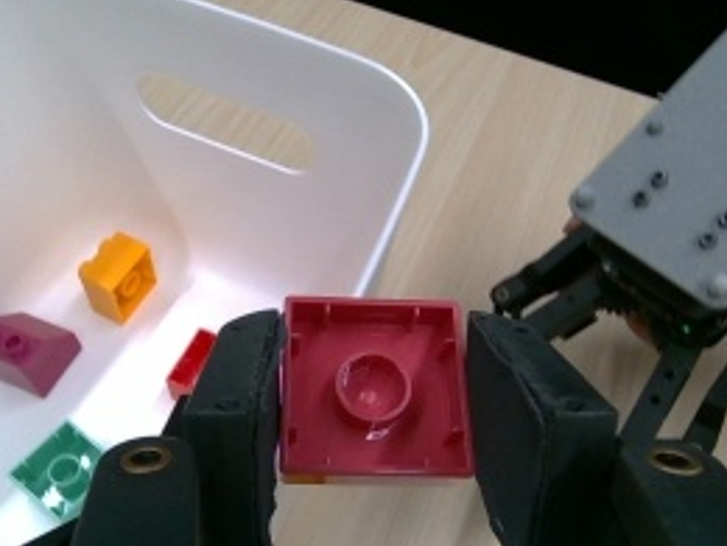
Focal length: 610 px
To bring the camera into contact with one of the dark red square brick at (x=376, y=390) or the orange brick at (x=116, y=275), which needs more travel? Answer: the orange brick
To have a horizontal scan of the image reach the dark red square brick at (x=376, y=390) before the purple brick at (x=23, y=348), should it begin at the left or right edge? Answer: right
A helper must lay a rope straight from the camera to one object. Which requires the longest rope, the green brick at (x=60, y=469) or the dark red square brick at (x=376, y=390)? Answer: the green brick
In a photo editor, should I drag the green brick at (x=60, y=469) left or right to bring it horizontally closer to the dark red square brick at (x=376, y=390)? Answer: right
